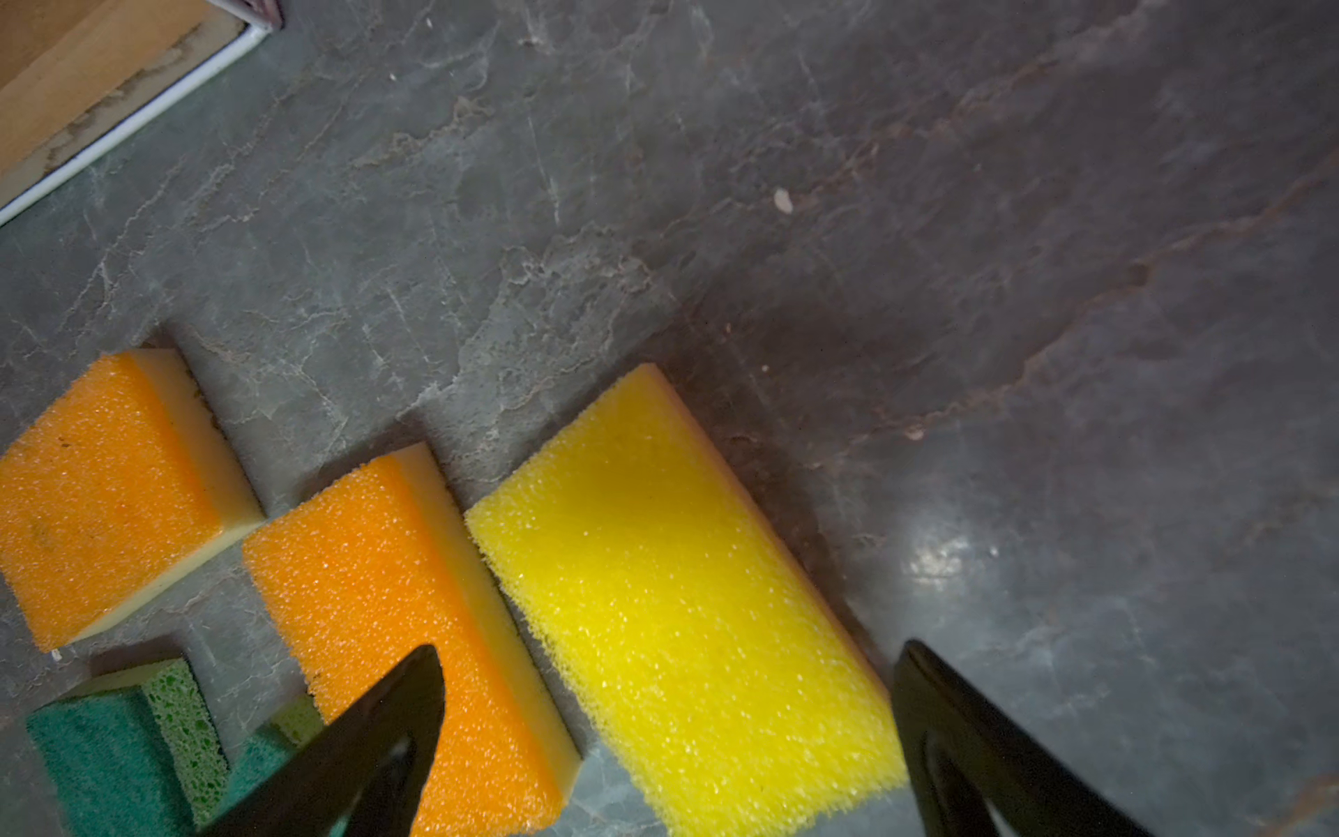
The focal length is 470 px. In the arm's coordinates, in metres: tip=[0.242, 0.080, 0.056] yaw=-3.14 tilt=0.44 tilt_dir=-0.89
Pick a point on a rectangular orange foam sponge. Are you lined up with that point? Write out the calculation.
Rectangular orange foam sponge: at (369, 573)
Going straight down, the gripper lands at: (688, 598)
Offset right in the picture ≈ -0.100 m
Offset up in the picture ≈ -0.005 m (measured in the arm's xy plane; from this camera angle, the point appears above the landing spot)
Picture right, in the arm's axes = (cos(yaw), sin(yaw)) = (cos(-3.14), sin(-3.14)) = (-1.000, -0.002)
Picture up, in the arm's axes = (-sin(yaw), cos(yaw)) = (0.002, -1.000)
Move = offset right * picture right + offset up * picture up = -0.100 * (-1.000, -0.002) + (-0.005) * (0.002, -1.000) = (0.100, 0.005) m
Goal = tip + move = (0.242, 0.080) + (0.100, 0.005) = (0.342, 0.085) m
Length of the move = sqrt(0.100^2 + 0.005^2) = 0.100 m
Lined up (within 0.02 m)? 0.100 >= 0.02, so no
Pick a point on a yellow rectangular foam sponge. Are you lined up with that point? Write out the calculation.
Yellow rectangular foam sponge: at (727, 687)
Going straight down, the gripper lands at: (688, 598)
Offset right in the picture ≈ 0.010 m
Offset up in the picture ≈ -0.022 m
Picture right, in the arm's axes = (cos(yaw), sin(yaw)) = (cos(-3.14), sin(-3.14)) = (-1.000, -0.002)
Picture up, in the arm's axes = (-sin(yaw), cos(yaw)) = (0.002, -1.000)
Move = offset right * picture right + offset up * picture up = 0.010 * (-1.000, -0.002) + (-0.022) * (0.002, -1.000) = (-0.010, 0.022) m
Goal = tip + move = (0.242, 0.080) + (-0.010, 0.022) = (0.232, 0.102) m
Length of the move = sqrt((-0.010)^2 + 0.022^2) = 0.024 m
Lined up (within 0.02 m)? 0.024 >= 0.02, so no
